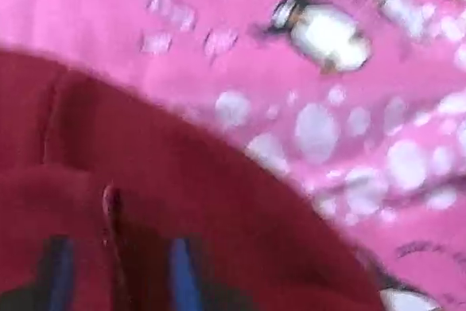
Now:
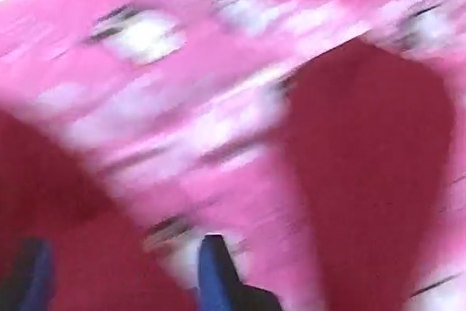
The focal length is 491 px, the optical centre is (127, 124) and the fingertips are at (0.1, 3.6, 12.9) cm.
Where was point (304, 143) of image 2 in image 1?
out of view
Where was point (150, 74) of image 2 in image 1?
[340, 87]
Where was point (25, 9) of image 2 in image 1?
out of view
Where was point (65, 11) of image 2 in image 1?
out of view
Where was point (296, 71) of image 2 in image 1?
out of view
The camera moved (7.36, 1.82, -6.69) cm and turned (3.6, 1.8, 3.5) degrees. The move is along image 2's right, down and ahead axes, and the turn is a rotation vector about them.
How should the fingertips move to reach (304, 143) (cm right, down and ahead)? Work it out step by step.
Match in image 1: out of view, so can't triangulate
Depth ≈ 22.1 cm
Right of the camera ≈ 8.4 cm
Down from the camera ≈ 0.9 cm
From the fingertips = (right, down, depth) − fingertips = (8.4, 0.9, 22.1) − (0.1, 3.6, 12.9) = (8.3, -2.7, 9.2) cm
Between the fingers? no
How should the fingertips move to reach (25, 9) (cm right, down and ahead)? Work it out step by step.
Match in image 1: out of view, so can't triangulate
Depth ≈ 30.5 cm
Right of the camera ≈ -6.6 cm
Down from the camera ≈ -7.4 cm
From the fingertips = (right, down, depth) − fingertips = (-6.6, -7.4, 30.5) − (0.1, 3.6, 12.9) = (-6.7, -11.0, 17.6) cm
Between the fingers? no
